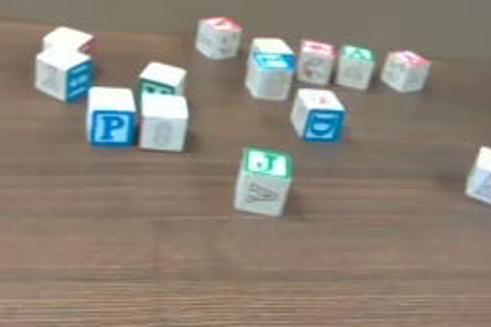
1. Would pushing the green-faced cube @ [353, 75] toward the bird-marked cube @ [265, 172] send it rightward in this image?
No.
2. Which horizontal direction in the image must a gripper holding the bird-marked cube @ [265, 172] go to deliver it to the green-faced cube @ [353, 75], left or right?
Right.
